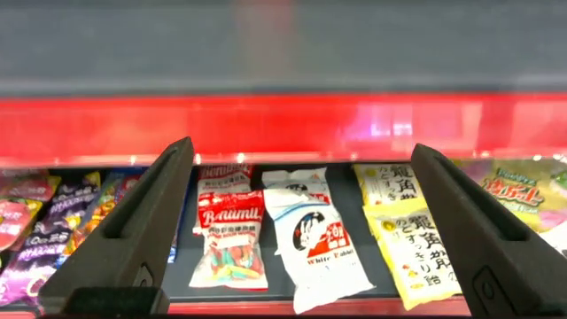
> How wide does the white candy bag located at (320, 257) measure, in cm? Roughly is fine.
12cm
